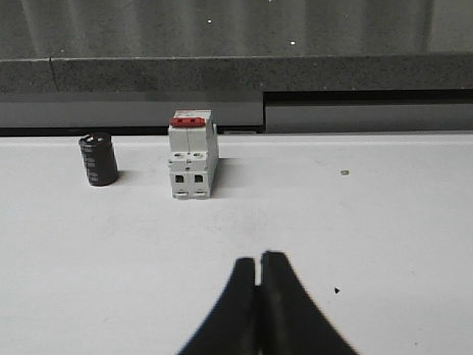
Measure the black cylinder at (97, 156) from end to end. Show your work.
Physical size ≈ 5.1 cm
Opposite edges: (93, 134), (104, 185)
Apparent size = √((104 - 93)² + (185 - 134)²) = 52 px
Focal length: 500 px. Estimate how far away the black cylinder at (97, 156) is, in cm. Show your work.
Depth = focal length · physical size / apparent size = 500 · 5.1 / 52 = 49.0 cm
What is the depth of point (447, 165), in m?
0.51
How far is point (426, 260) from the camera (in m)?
0.39
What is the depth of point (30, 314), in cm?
35.3
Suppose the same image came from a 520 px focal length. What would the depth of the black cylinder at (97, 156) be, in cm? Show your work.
Depth = focal length · physical size / apparent size = 520 · 5.1 / 52 = 51.0 cm
